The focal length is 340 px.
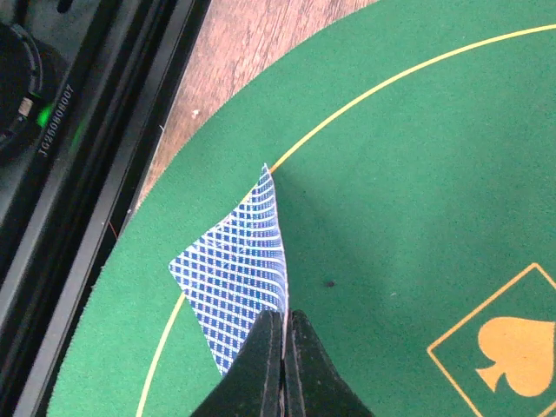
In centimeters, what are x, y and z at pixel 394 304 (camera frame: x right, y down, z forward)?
(4.7, 3.8, 13.4)

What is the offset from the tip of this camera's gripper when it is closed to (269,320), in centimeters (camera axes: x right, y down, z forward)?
(-0.3, -0.6, -0.9)

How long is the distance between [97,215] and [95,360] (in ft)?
0.202

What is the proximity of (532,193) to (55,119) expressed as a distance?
20.7cm

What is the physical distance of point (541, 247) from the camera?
13.4 centimetres

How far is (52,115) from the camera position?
0.149 m

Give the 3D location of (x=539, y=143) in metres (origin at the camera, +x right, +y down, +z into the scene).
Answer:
(0.110, -0.027, 0.140)

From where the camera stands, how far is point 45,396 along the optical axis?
0.145 meters

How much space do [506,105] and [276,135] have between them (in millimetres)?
99

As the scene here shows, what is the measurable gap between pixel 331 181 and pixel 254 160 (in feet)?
0.111

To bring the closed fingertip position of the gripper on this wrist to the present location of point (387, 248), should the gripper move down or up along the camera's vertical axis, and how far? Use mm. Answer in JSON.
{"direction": "up", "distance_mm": 18}

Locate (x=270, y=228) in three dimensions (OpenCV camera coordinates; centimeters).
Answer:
(-0.2, 0.8, 13.0)

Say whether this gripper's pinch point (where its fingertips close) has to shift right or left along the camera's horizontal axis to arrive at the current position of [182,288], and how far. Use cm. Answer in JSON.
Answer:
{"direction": "left", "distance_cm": 4.0}

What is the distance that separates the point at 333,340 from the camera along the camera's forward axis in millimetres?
133

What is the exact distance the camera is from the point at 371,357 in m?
0.131

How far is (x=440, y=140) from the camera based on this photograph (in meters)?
0.143

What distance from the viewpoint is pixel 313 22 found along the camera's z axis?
0.515ft

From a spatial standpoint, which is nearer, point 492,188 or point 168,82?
point 492,188

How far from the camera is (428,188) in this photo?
14.0cm

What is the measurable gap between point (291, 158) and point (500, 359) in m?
0.113

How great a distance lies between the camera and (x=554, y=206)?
13.6 cm

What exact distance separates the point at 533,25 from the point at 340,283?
0.141m

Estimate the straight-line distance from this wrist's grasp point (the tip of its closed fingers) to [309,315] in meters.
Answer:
0.043
